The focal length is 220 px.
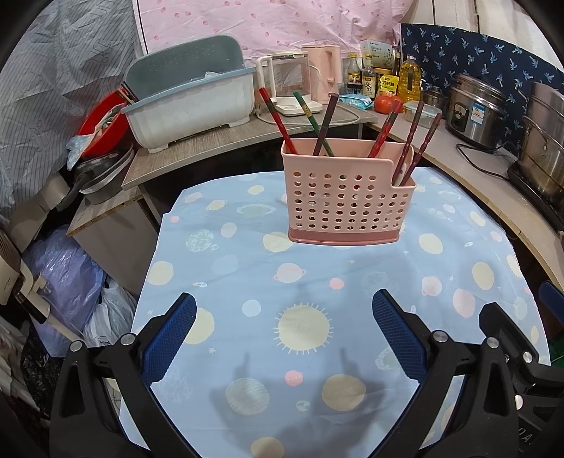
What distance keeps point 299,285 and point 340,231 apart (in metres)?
0.101

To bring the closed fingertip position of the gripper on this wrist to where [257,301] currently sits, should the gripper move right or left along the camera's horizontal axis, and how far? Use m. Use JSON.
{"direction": "left", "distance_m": 0.032}

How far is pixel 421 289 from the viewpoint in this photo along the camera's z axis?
0.839 feet

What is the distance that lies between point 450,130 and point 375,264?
76.0 cm

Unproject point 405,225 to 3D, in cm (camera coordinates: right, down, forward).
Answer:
(22.0, -0.5, 34.5)

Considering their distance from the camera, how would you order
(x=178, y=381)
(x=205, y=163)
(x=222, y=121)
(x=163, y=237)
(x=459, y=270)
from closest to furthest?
(x=178, y=381) < (x=459, y=270) < (x=163, y=237) < (x=222, y=121) < (x=205, y=163)

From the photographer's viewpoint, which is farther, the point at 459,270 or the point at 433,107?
the point at 433,107

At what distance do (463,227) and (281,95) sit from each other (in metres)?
0.663

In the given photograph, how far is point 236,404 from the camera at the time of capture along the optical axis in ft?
0.584

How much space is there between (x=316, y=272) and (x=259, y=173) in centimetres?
29.6

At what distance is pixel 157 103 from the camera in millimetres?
437

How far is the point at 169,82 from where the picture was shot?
0.588 meters

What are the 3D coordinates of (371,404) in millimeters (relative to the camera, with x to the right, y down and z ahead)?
(97, 192, 163)

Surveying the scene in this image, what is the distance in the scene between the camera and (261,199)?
0.428 metres

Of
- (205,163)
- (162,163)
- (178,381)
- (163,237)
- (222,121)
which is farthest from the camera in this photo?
(205,163)

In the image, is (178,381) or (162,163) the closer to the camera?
(178,381)

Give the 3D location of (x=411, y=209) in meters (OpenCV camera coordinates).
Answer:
(0.253, -0.038, 0.373)

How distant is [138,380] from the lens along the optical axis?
42mm

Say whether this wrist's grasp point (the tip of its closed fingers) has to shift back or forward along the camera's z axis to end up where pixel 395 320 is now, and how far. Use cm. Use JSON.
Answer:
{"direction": "back", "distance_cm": 5.3}

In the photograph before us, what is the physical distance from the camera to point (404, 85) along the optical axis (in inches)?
27.22

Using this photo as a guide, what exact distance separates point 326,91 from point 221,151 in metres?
0.489

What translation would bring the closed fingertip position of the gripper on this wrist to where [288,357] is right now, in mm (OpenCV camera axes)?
(8, 113, 88)

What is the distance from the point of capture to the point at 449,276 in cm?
25.9

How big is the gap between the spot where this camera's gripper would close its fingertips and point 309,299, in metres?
0.155

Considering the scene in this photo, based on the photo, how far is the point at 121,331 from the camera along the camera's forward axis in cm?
64.4

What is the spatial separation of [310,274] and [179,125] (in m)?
0.538

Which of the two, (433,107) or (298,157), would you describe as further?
(433,107)
